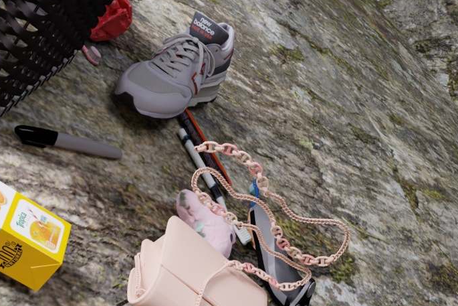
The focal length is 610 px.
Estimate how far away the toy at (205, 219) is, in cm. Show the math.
Endpoints: (177, 196), (232, 245)
Physical size ≈ 8.9 cm
Size in pixels = √((232 − 177)² + (245 − 196)²) = 74 px
Depth = focal length × physical size / size in pixels = 610 × 8.9 / 74 = 73.4 cm
